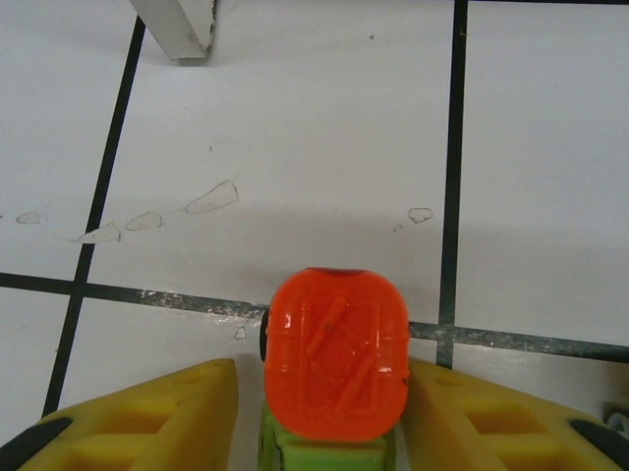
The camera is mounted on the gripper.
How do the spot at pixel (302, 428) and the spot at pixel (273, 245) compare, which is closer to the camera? the spot at pixel (302, 428)
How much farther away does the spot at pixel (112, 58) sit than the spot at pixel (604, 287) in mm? approximately 27 millimeters
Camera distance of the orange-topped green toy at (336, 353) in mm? approximately 64 millimeters
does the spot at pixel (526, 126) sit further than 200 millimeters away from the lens no
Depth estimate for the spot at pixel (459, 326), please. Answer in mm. approximately 97 millimeters
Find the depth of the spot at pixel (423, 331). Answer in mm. approximately 98 millimeters
